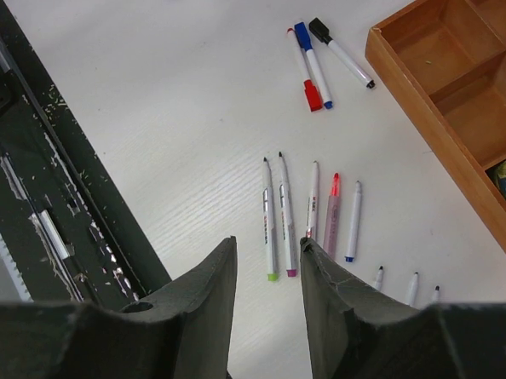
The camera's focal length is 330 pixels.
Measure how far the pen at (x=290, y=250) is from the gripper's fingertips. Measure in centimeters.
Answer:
19.7 cm
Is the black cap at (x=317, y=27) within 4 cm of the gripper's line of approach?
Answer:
No
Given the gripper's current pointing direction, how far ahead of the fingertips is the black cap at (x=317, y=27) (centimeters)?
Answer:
30.9 cm
